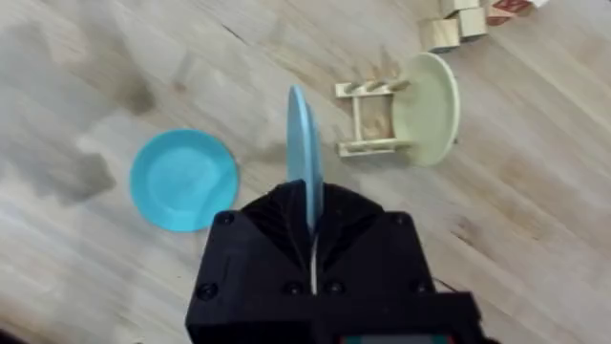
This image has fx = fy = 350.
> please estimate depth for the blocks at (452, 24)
392 mm.
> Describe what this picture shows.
A black gripper holds a thin blue object edge-on above a light wooden surface, with a round blue plate on the left, a pale yellow plate in a small rack on the right, and some wooden blocks near the top right.
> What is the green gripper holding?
The gripper is black; it holds a thin blue object.
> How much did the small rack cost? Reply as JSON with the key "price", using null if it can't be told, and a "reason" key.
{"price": null, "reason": "The photo does not show what the rack cost."}
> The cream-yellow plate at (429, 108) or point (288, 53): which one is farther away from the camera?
Point (288, 53).
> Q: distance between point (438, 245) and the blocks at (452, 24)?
262 mm.
